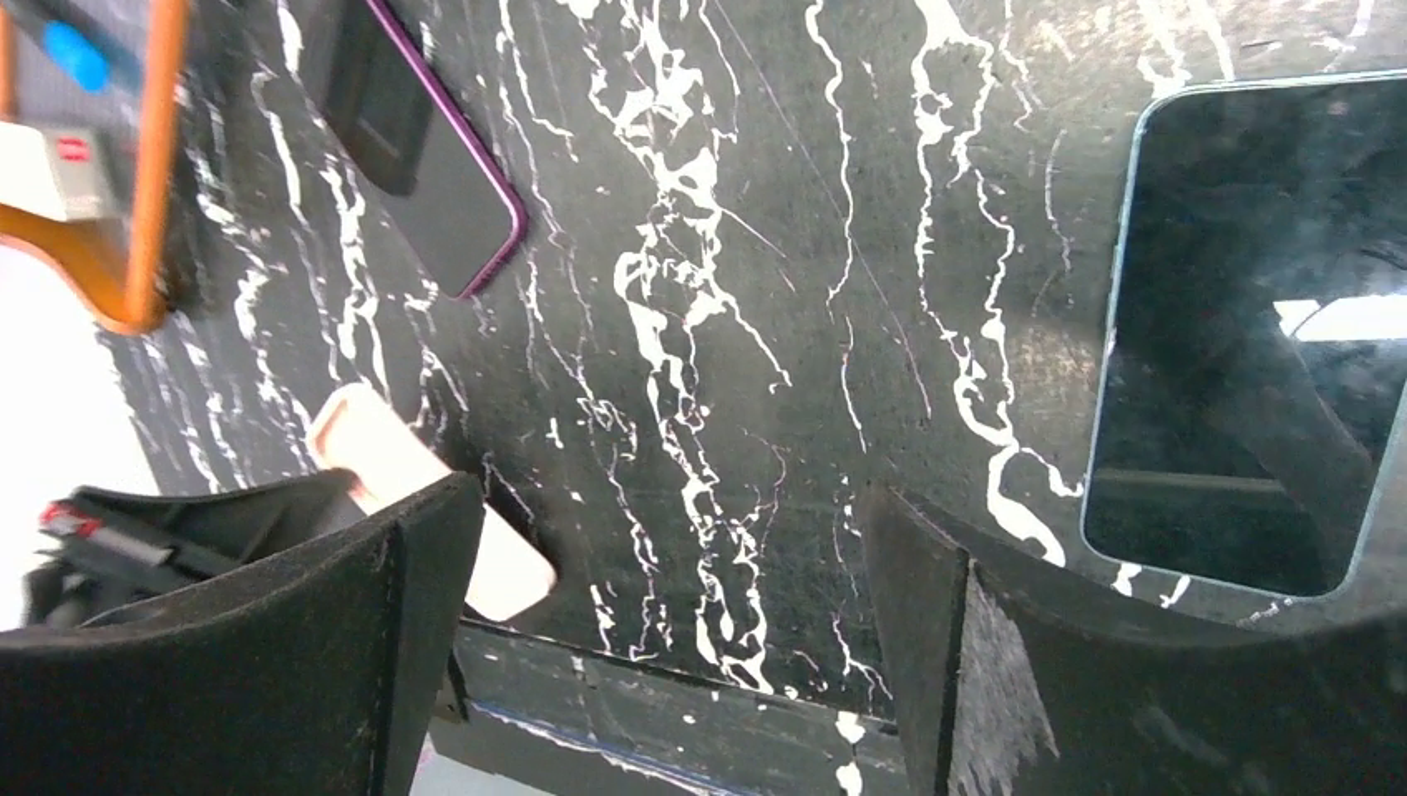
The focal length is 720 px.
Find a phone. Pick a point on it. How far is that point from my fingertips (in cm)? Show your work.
Where the fingertips would meet: pixel (666, 490), depth ≈ 14.9 cm
Phone: pixel (1253, 405), depth ≈ 20.8 cm
Forward = object depth - fingertip depth = 20.8 - 14.9 = 5.9 cm
Right of the fingertips ≈ 16.8 cm
Down from the fingertips ≈ -1.8 cm
Straight-line distance = √(forward² + right² + down²) = √(5.9² + 16.8² + (-1.8)²) = 17.9 cm
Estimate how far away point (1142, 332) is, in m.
0.217
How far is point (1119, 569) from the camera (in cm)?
24.6
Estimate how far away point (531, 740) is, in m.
0.464
